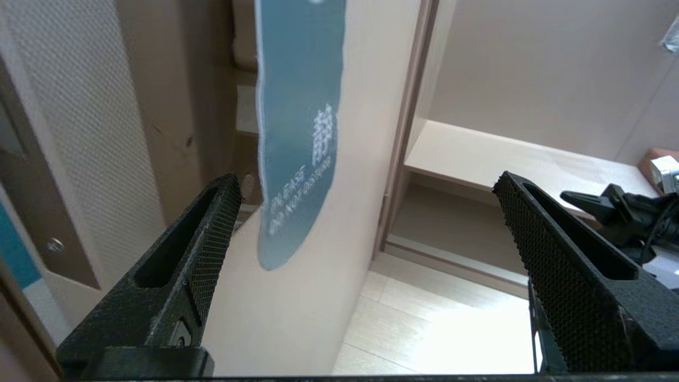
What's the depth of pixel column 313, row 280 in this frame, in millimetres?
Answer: 507 mm.
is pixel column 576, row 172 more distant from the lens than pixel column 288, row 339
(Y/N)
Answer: Y.
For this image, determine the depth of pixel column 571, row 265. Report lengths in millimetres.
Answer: 83 mm.
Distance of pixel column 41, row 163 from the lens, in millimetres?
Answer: 102 mm.
